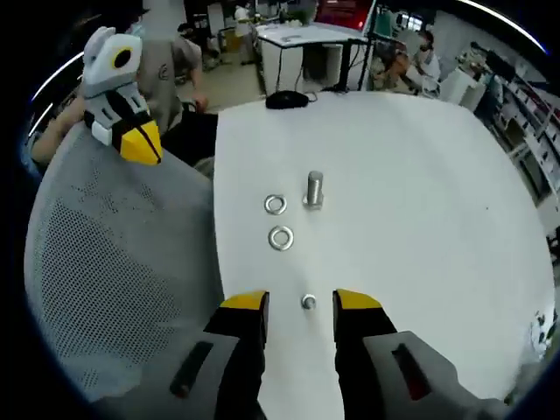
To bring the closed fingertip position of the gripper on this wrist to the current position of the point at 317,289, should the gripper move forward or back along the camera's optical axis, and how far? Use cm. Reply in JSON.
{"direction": "forward", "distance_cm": 10.8}

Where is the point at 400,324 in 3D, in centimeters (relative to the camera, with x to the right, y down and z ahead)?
(15.6, 16.7, 19.8)

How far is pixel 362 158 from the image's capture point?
1.135 ft

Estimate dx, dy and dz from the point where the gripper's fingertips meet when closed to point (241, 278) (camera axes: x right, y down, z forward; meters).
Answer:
(-0.084, 0.043, 0.117)

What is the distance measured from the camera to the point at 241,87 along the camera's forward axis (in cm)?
216.4

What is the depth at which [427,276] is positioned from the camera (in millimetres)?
228

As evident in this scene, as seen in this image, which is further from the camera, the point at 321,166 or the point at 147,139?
the point at 321,166

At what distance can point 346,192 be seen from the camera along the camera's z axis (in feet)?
1.009

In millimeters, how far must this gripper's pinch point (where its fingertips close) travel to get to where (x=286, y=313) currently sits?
126

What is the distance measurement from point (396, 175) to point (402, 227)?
0.113 m

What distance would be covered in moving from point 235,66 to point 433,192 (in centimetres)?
405.9

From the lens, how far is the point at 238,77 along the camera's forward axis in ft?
7.946

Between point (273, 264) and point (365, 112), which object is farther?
point (365, 112)

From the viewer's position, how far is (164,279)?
0.583ft

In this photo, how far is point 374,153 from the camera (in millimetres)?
353

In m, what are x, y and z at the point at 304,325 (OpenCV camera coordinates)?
(0.014, 0.153, 0.211)

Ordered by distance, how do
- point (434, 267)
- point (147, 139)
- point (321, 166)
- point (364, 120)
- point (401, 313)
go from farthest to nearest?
point (364, 120) > point (321, 166) > point (434, 267) > point (401, 313) > point (147, 139)

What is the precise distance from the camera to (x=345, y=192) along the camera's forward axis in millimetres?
308

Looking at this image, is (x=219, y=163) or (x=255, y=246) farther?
(x=219, y=163)

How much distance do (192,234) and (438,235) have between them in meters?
0.424

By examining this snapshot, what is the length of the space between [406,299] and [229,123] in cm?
53.2

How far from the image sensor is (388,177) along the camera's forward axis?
32.3 cm

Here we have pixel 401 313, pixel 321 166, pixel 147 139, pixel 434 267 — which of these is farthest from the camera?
pixel 321 166

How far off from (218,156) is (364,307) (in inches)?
15.18

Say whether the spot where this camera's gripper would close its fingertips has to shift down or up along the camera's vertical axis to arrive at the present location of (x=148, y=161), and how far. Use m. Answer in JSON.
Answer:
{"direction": "up", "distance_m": 0.106}

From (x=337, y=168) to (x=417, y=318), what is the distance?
29.9cm

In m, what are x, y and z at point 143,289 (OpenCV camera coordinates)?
(-0.170, 0.090, 0.143)
